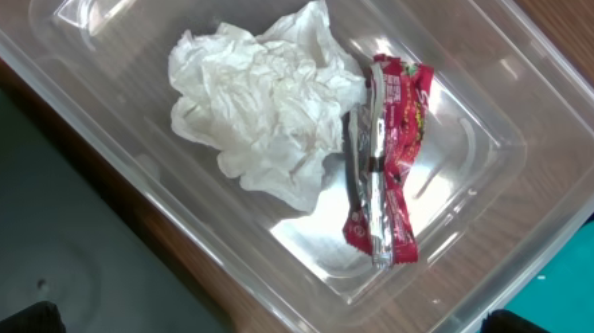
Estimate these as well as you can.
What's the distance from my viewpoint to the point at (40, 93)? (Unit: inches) 8 in
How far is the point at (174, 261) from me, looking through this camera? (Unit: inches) 12 in
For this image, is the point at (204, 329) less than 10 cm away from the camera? no
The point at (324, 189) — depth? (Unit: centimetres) 31 cm
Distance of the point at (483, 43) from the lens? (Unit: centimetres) 25 cm
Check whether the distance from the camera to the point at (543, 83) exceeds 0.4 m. no
